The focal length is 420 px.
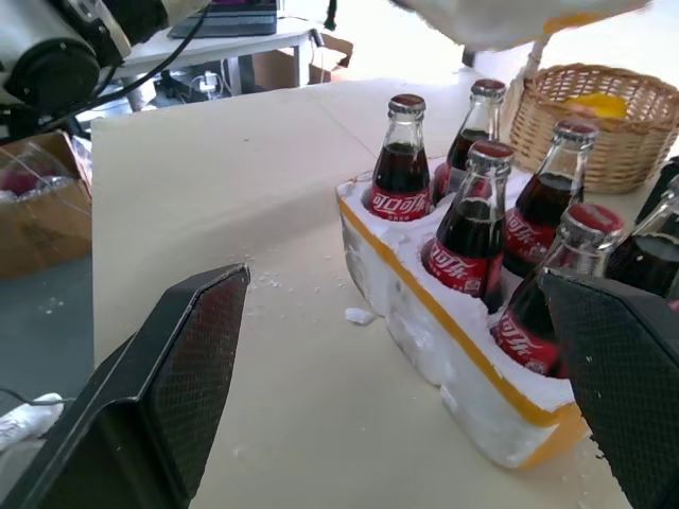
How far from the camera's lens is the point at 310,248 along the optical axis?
467mm

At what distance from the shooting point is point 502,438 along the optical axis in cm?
25.5

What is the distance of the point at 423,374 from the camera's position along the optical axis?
323 mm

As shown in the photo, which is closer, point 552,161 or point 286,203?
point 552,161

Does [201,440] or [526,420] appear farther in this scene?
[526,420]

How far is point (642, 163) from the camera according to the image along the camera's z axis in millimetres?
539

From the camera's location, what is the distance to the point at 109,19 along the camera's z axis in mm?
287

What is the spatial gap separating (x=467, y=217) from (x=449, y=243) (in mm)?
21

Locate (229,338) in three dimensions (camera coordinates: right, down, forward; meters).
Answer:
(-0.022, 0.018, 0.088)

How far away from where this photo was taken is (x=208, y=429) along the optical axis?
75 mm

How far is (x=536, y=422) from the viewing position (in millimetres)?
222

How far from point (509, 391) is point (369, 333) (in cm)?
16.4

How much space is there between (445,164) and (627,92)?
433 millimetres

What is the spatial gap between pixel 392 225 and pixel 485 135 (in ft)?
0.397

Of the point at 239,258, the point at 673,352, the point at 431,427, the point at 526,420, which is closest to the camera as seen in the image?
the point at 673,352

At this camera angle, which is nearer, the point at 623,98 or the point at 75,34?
the point at 75,34

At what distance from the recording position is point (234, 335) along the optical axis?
0.301 ft

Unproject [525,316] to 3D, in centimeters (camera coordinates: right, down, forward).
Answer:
(10.6, 3.5, 23.0)

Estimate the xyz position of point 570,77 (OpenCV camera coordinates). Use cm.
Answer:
(36.6, -27.4, 64.1)

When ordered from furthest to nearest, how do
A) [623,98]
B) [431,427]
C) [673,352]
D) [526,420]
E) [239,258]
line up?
[623,98] > [239,258] > [431,427] > [526,420] > [673,352]

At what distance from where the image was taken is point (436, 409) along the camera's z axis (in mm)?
319

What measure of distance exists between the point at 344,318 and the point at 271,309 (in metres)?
0.071

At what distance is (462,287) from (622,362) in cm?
20.8
